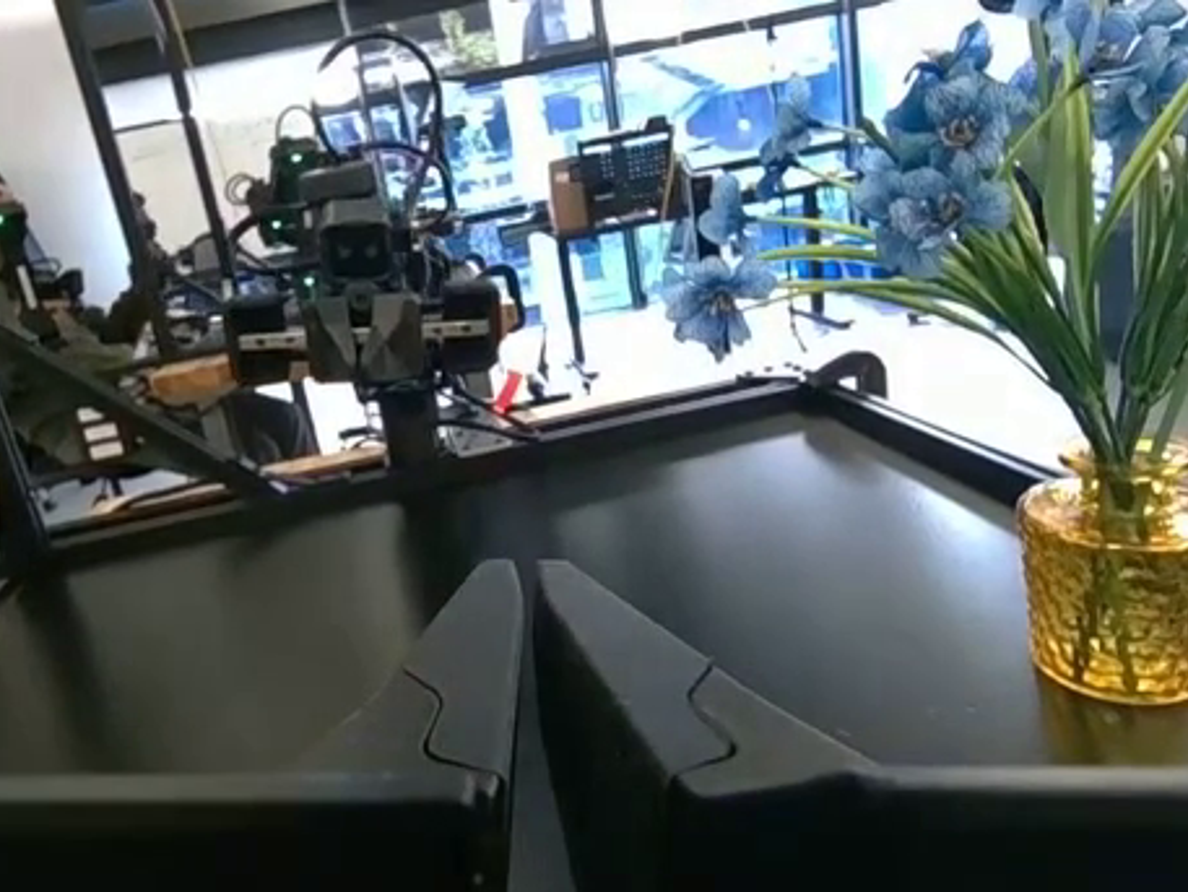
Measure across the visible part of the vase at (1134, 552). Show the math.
Real size ≈ 9.8 cm
Opposite edges: (1130, 466), (1142, 703)
Apparent size = √((1142 − 1130)² + (703 − 466)²) = 237 px
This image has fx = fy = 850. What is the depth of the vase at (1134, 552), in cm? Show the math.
Depth = focal length × real size ÷ apparent size = 850 × 9.8 ÷ 237 = 35.1 cm
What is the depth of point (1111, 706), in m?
0.346
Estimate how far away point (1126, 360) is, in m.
0.316
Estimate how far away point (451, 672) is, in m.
0.074
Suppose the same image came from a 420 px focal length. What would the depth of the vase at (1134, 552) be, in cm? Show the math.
Depth = focal length × real size ÷ apparent size = 420 × 9.8 ÷ 237 = 17.4 cm
